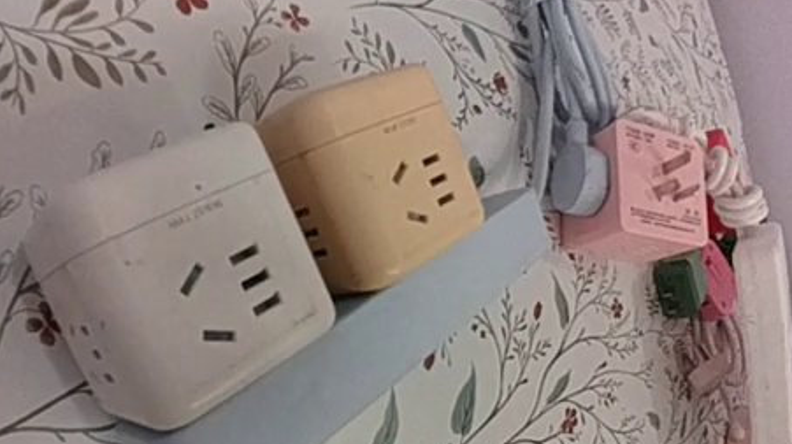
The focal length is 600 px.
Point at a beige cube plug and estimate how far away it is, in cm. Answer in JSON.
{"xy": [367, 155], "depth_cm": 16.4}
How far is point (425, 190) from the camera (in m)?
0.177
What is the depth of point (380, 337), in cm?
16.6
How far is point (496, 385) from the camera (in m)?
0.273
